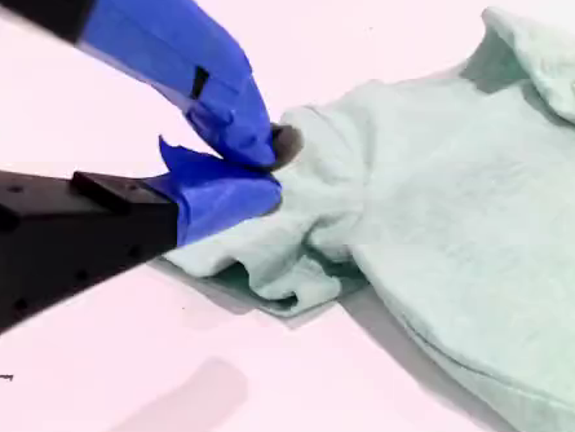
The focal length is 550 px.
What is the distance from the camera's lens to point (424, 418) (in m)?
0.131

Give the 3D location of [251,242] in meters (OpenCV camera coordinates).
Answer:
(-0.011, 0.009, 0.177)

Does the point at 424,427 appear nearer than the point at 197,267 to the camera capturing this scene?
Yes

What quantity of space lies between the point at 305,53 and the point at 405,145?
0.521ft

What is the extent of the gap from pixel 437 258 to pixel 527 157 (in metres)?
0.073

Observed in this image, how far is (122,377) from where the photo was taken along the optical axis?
15.5cm

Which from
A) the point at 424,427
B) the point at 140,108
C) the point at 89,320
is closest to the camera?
the point at 424,427

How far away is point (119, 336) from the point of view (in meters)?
0.169

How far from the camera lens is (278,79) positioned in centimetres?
31.8

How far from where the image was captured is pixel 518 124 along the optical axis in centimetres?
22.8

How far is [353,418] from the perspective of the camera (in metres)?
0.134

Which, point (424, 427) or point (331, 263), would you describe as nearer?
point (424, 427)

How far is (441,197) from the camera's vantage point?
19.3 cm

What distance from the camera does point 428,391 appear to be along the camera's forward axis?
0.450 ft

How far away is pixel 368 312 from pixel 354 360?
0.019 metres

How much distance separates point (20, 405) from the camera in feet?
0.504

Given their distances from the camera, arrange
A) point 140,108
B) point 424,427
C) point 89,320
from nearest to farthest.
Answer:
point 424,427
point 89,320
point 140,108

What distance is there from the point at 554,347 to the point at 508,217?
0.058 metres

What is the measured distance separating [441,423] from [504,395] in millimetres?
16

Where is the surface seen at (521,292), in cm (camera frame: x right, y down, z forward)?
(6.5, 2.4, 15.2)

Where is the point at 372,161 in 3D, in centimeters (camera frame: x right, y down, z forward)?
(3.4, -2.4, 21.7)

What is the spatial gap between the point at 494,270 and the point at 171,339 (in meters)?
0.096

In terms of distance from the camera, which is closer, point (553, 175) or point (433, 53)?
point (553, 175)
